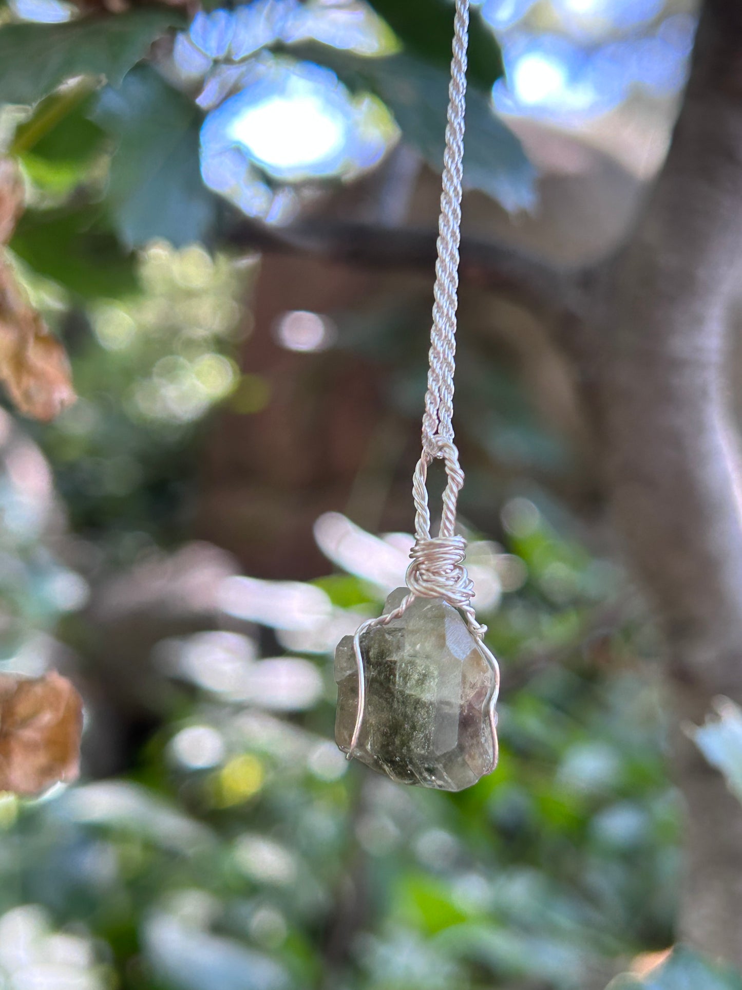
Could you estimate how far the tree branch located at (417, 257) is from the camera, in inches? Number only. 17.2
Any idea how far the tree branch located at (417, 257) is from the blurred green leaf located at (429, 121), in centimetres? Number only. 9.3
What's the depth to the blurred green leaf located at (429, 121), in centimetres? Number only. 34.7
